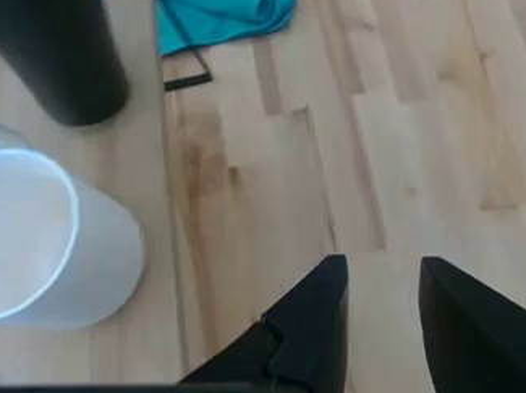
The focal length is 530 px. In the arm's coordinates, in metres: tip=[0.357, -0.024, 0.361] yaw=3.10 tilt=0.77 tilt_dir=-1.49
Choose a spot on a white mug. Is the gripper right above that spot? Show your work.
White mug: at (10, 236)
Where the gripper would land: (400, 380)
Offset right in the image ≈ -0.210 m
Offset up in the image ≈ 0.063 m
Image right, in the arm's axes = (cos(yaw), sin(yaw)) = (cos(3.10), sin(3.10)) = (-0.999, 0.042)
Image up, in the arm's axes = (-sin(yaw), cos(yaw)) = (-0.042, -0.999)
Move = offset right × image right + offset up × image up = -0.210 × (-0.999, 0.042) + 0.063 × (-0.042, -0.999) = (0.207, -0.072) m
Target = tip + move = (0.357, -0.024) + (0.207, -0.072) = (0.564, -0.096) m
Distance to move = √(0.207² + (-0.072)²) = 0.219 m
Lined up (within 0.02 m)? 0.219 ≥ 0.02, so no
